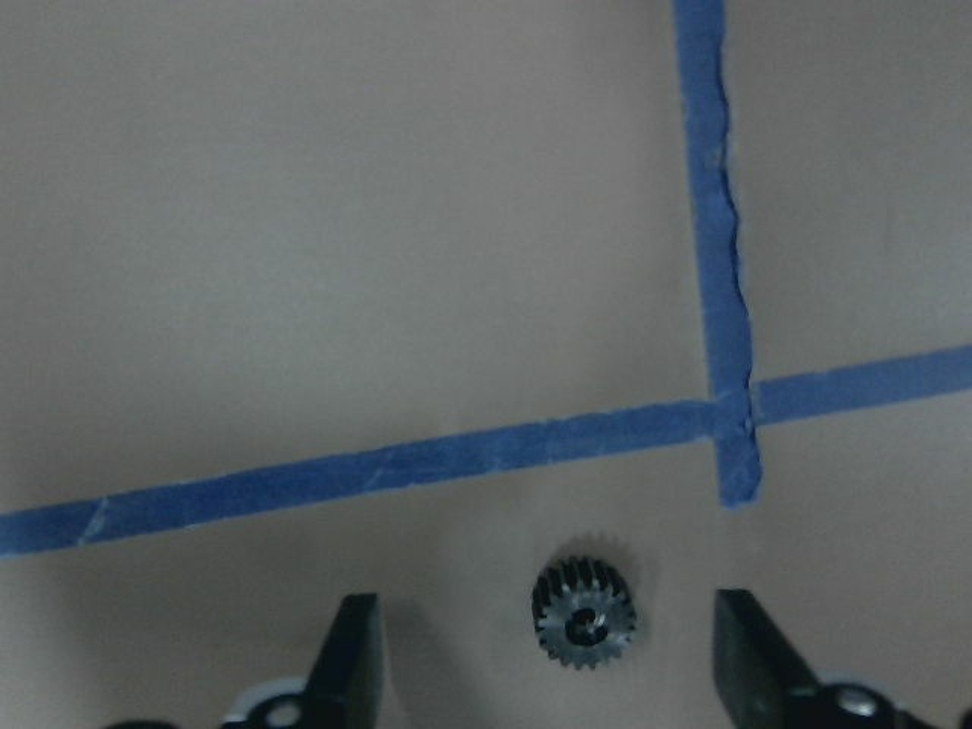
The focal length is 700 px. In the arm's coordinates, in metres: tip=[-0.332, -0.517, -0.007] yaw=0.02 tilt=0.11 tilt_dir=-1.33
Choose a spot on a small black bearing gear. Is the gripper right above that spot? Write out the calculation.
Small black bearing gear: at (585, 615)
Where the gripper would land: (544, 619)
Error right in the image ≈ 0.009 m
Error up in the image ≈ 0.003 m
Image right, in the arm's axes = (cos(yaw), sin(yaw)) = (cos(0.02), sin(0.02)) = (1.000, 0.020)
Image up, in the arm's axes = (-sin(yaw), cos(yaw)) = (-0.020, 1.000)
Move = error right × image right + error up × image up = 0.009 × (1.000, 0.020) + 0.003 × (-0.020, 1.000) = (0.009, 0.003) m
Goal = tip + move = (-0.332, -0.517) + (0.009, 0.003) = (-0.323, -0.514) m
Length of the move = √(0.009² + 0.003²) = 0.009 m
Lined up (within 0.02 m)? 0.009 < 0.02, so yes
